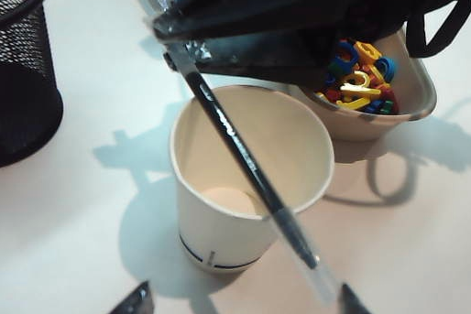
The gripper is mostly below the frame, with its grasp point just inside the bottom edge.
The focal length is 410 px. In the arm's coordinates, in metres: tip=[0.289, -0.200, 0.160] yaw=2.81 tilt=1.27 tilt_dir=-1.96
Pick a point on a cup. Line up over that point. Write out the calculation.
Cup: pixel (226, 232)
Where the gripper would land: below the picture
Error right in the picture ≈ -0.003 m
Error up in the picture ≈ 0.051 m
Picture right, in the arm's axes = (cos(yaw), sin(yaw)) = (cos(2.81), sin(2.81)) = (-0.946, 0.326)
Picture up, in the arm's axes = (-sin(yaw), cos(yaw)) = (-0.326, -0.946)
Move = error right × picture right + error up × picture up = -0.003 × (-0.946, 0.326) + 0.051 × (-0.326, -0.946) = (-0.014, -0.049) m
Target = tip + move = (0.289, -0.200) + (-0.014, -0.049) = (0.275, -0.249) m
Length of the move = √((-0.014)² + (-0.049)²) = 0.051 m
Lined up to begin with (within 0.02 m)? 0.051 ≥ 0.02, so no
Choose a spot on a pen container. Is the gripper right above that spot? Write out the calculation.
Pen container: pixel (23, 104)
Where the gripper would land: below the picture
Error right in the picture ≈ -0.120 m
Error up in the picture ≈ 0.127 m
Picture right, in the arm's axes = (cos(yaw), sin(yaw)) = (cos(2.81), sin(2.81)) = (-0.946, 0.326)
Picture up, in the arm's axes = (-sin(yaw), cos(yaw)) = (-0.326, -0.946)
Move = error right × picture right + error up × picture up = -0.120 × (-0.946, 0.326) + 0.127 × (-0.326, -0.946) = (0.072, -0.159) m
Target = tip + move = (0.289, -0.200) + (0.072, -0.159) = (0.361, -0.359) m
Length of the move = √(0.072² + (-0.159)²) = 0.175 m
Lined up (within 0.02 m)? 0.175 ≥ 0.02, so no
